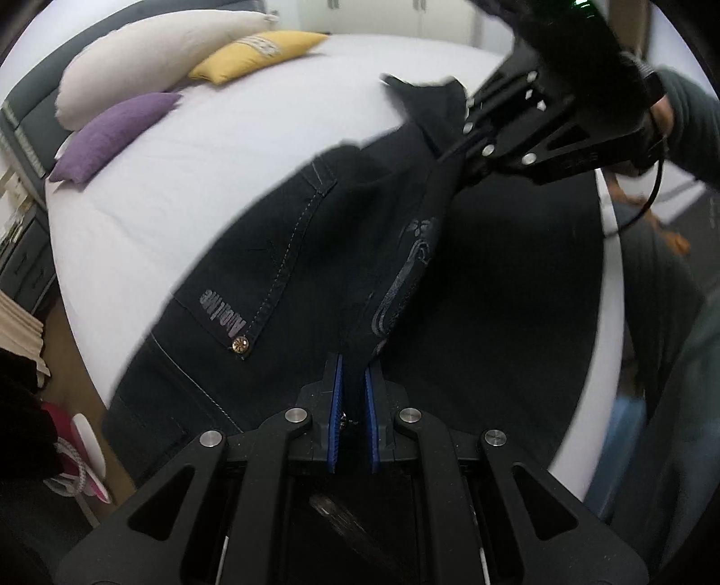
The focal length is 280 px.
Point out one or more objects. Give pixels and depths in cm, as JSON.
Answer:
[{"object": "white bed", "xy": [189, 171], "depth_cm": 38.2}]

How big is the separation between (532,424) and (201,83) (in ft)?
4.654

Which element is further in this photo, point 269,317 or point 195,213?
point 195,213

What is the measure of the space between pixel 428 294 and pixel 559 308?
4.35 inches

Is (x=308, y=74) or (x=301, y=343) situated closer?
(x=301, y=343)

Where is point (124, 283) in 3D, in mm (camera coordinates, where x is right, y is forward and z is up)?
(-294, 263, 13)

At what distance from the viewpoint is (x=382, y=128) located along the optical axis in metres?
0.405

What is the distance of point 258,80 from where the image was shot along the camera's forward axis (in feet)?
2.162

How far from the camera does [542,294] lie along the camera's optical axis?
0.179 m

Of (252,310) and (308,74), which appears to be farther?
(308,74)

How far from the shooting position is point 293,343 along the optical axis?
0.568 feet

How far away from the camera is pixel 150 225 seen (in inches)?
12.42

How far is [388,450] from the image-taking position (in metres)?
0.064

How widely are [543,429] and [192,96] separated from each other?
1216 millimetres

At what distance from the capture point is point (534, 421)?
0.466 feet

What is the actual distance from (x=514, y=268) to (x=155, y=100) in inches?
39.88

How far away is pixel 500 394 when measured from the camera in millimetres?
154

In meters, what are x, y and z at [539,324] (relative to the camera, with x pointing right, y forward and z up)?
(0.137, 0.172, -0.023)
